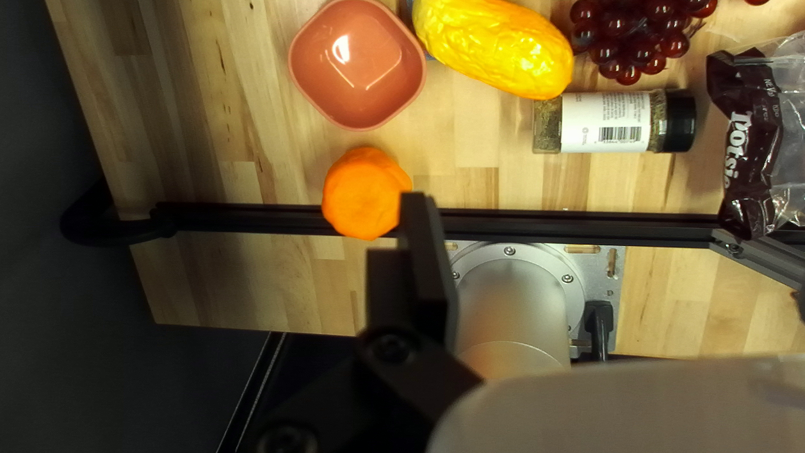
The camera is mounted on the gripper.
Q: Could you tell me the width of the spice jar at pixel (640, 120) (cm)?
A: Best guess: 4.1 cm.
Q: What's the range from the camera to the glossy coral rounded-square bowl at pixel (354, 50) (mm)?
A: Looks like 514 mm.
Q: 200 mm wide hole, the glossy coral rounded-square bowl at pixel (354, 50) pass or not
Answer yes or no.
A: yes
